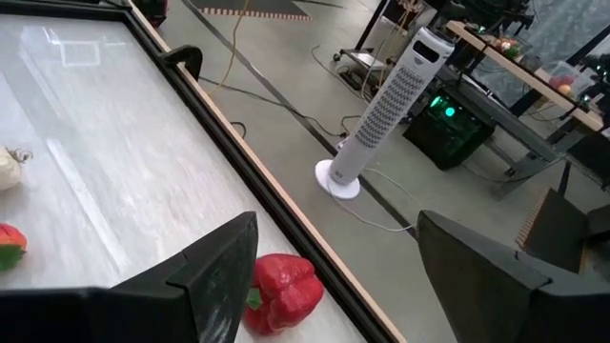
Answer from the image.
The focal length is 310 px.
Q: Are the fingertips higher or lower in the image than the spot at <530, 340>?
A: Higher
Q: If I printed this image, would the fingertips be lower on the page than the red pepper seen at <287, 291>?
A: No
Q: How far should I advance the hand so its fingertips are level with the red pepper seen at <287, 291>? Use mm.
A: Around 129 mm
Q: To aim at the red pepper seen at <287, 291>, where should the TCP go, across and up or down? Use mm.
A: Left: 31 mm / down: 141 mm
